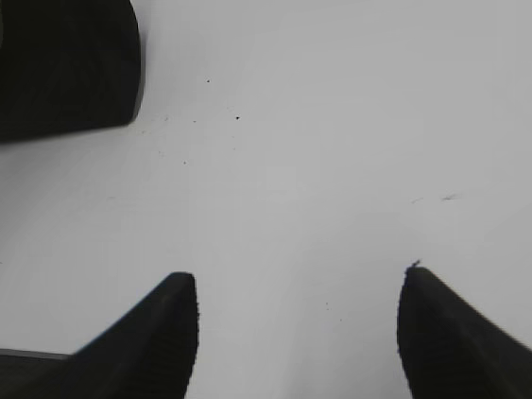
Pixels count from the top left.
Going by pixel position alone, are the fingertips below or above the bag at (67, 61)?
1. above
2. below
2
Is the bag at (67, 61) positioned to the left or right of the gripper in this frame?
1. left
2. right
1
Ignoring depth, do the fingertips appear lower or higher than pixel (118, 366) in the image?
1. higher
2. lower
1
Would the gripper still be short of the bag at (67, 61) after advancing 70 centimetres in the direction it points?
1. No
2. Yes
1
